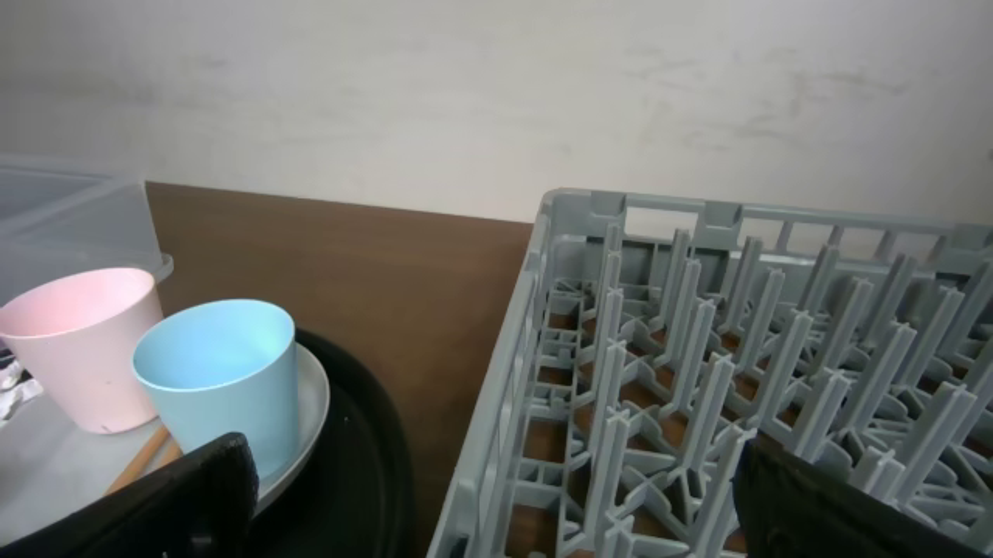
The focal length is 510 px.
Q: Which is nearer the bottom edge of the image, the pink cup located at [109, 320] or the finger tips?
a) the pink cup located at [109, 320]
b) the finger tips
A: b) the finger tips
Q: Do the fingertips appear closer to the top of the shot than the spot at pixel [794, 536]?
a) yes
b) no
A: a) yes
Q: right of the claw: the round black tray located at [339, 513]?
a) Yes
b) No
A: b) No
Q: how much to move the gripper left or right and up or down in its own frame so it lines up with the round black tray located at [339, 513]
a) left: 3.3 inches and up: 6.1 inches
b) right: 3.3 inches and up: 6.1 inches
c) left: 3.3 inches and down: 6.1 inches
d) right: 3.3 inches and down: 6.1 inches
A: c) left: 3.3 inches and down: 6.1 inches
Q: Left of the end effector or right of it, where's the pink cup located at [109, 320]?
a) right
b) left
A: b) left
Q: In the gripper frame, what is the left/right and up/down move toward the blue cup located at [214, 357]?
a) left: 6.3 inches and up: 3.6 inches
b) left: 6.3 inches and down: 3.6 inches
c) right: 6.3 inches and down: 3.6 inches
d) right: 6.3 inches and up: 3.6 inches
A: b) left: 6.3 inches and down: 3.6 inches
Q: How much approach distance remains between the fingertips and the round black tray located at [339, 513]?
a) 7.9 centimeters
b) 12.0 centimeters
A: b) 12.0 centimeters
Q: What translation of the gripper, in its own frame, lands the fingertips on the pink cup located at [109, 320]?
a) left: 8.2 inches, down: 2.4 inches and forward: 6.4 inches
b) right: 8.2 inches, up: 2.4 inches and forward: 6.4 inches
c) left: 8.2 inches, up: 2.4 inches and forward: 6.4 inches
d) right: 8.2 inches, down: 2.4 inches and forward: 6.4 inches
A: a) left: 8.2 inches, down: 2.4 inches and forward: 6.4 inches
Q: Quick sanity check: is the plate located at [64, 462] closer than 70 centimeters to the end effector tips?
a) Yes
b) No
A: a) Yes
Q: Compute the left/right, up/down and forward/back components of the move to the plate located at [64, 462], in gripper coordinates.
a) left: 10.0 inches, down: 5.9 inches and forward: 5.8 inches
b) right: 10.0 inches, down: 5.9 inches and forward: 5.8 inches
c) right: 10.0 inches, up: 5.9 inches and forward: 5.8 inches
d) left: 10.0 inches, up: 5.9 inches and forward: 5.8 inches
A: a) left: 10.0 inches, down: 5.9 inches and forward: 5.8 inches
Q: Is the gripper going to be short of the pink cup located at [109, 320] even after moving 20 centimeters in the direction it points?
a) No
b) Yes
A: a) No
